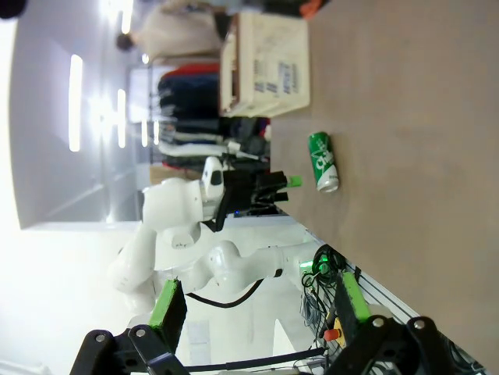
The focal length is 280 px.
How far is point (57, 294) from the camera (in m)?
1.485
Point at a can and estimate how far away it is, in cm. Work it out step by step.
Position in the image: (320, 142)
Endpoints: (317, 133), (329, 192)
Apparent span = √((329 − 317)² + (192 − 133)²) = 60 px
Physical span ≈ 14.1 cm
Distance = focal length × physical span / apparent span = 280 × 14.1 / 60 = 65.8 cm
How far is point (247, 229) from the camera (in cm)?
170.4
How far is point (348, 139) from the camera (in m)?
0.576
